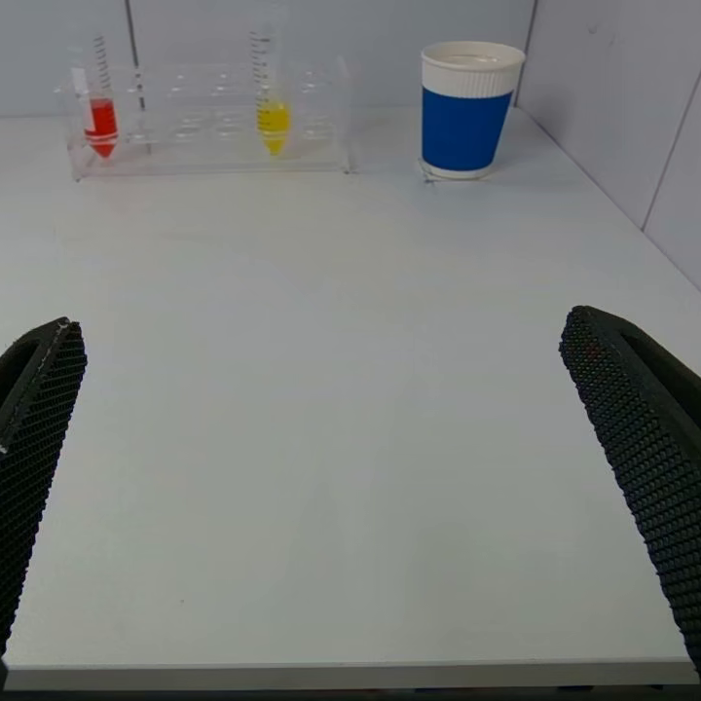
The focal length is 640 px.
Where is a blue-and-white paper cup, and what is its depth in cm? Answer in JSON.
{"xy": [470, 69], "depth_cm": 44.8}
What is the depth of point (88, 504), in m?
0.265
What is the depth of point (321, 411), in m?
0.305
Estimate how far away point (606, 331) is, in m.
0.108
